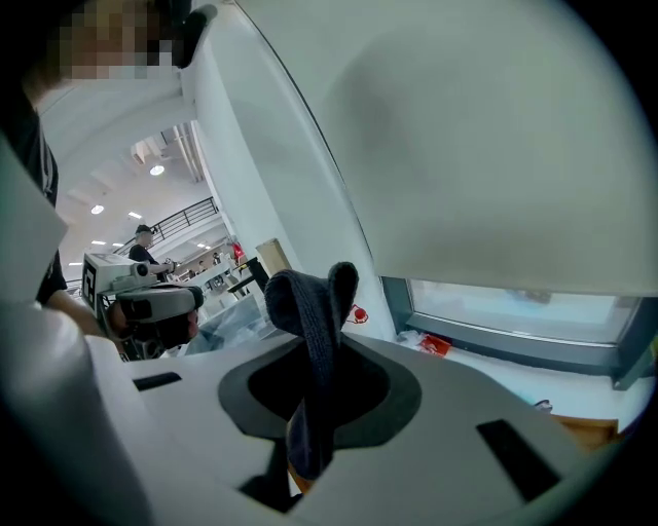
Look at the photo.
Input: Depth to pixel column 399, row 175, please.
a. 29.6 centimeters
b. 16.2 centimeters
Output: a
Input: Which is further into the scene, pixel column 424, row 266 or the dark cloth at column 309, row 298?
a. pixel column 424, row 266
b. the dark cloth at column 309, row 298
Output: a
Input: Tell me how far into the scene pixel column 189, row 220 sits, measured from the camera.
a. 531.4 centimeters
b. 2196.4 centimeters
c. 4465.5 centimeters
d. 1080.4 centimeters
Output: a
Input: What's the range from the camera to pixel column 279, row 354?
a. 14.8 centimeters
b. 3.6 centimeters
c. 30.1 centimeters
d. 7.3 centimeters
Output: d
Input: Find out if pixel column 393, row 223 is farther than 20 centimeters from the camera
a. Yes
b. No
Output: a
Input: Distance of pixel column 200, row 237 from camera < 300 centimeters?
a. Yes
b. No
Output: b
